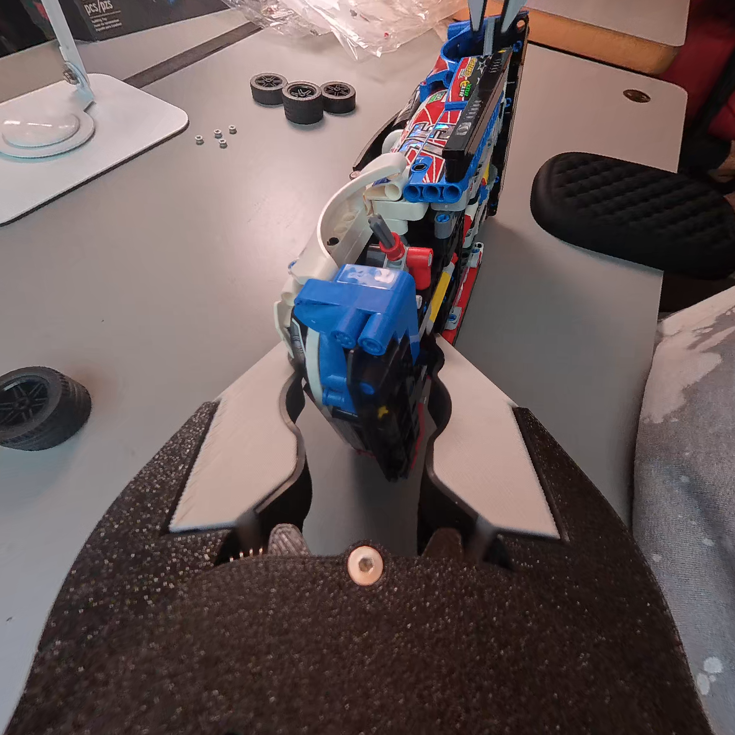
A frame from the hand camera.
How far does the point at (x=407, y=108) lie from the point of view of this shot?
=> 18.7 centimetres
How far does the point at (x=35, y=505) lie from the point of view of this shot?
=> 16.1 centimetres
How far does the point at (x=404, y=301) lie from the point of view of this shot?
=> 8.1 centimetres
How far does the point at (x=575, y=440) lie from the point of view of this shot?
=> 19.5 centimetres
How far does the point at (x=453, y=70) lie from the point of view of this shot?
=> 15.6 centimetres
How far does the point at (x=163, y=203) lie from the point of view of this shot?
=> 27.2 centimetres
